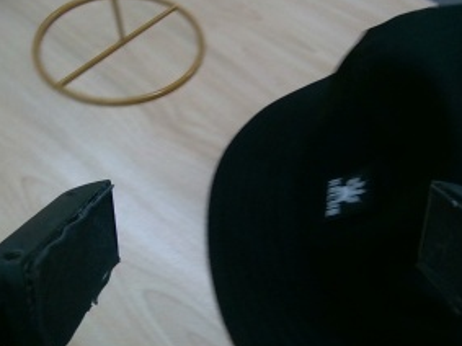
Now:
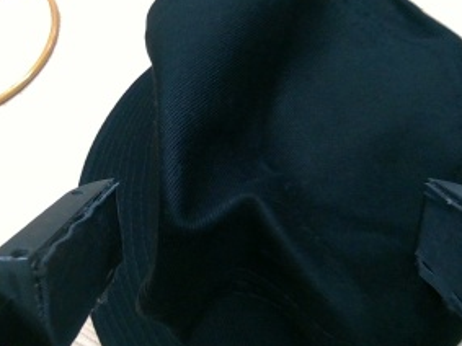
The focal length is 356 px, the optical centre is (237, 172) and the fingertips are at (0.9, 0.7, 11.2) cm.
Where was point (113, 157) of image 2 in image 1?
[252, 155]
